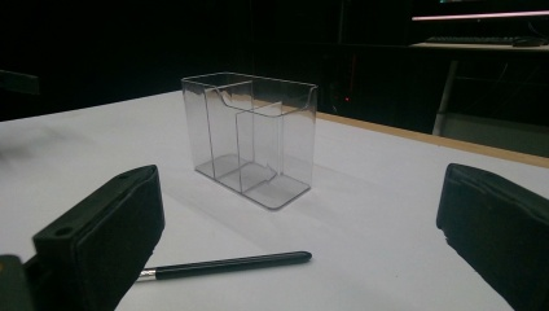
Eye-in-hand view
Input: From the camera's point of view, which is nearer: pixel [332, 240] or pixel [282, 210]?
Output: pixel [332, 240]
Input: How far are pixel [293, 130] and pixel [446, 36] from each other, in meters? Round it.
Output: 1.57
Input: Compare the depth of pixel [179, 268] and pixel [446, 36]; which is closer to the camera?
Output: pixel [179, 268]
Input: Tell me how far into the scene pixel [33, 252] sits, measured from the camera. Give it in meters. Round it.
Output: 0.20
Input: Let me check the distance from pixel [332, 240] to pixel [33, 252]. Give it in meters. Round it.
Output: 0.22
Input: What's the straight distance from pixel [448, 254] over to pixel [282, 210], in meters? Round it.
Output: 0.13
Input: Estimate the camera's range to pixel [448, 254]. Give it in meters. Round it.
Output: 0.20
